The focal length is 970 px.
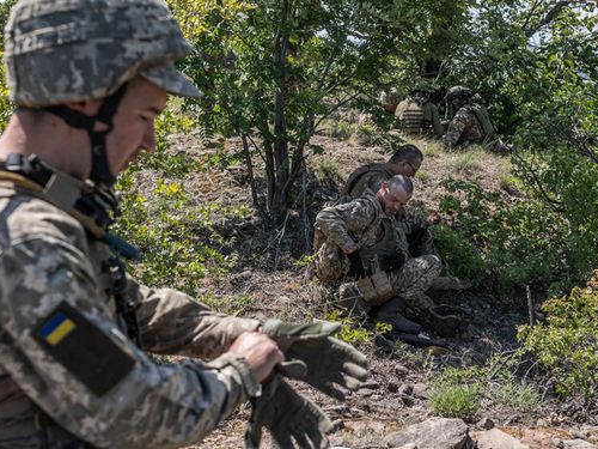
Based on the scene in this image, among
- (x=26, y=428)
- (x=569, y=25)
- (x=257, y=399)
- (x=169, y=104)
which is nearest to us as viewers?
(x=26, y=428)

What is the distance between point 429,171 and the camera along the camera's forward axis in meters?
10.7

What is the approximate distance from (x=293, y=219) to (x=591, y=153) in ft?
8.88

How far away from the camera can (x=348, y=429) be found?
5.24 meters

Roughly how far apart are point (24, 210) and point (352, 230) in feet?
18.0

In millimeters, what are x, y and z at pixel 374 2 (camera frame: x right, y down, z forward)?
(619, -1804, 7902)

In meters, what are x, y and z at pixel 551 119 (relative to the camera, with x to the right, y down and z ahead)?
(2.18, -0.91, 8.36)

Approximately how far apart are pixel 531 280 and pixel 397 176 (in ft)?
5.39

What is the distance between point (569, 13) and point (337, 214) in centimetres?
471

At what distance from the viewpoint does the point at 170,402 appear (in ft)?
6.93

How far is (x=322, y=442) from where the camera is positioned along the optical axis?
2.68 meters

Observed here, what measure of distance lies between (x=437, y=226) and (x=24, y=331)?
6.91 metres

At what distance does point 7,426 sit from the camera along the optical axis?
2.11m

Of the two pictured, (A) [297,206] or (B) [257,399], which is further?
(A) [297,206]

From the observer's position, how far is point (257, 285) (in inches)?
303

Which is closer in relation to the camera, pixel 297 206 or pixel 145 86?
pixel 145 86

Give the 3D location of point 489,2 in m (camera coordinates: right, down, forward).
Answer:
(2.25, -2.60, 11.40)

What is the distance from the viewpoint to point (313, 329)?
2.69 metres

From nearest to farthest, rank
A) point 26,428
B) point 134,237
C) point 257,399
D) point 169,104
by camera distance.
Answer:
point 26,428 < point 257,399 < point 134,237 < point 169,104

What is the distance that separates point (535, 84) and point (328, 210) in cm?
266

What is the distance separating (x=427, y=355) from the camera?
22.4 ft

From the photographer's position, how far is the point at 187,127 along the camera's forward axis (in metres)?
6.23

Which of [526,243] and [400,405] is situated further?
[526,243]
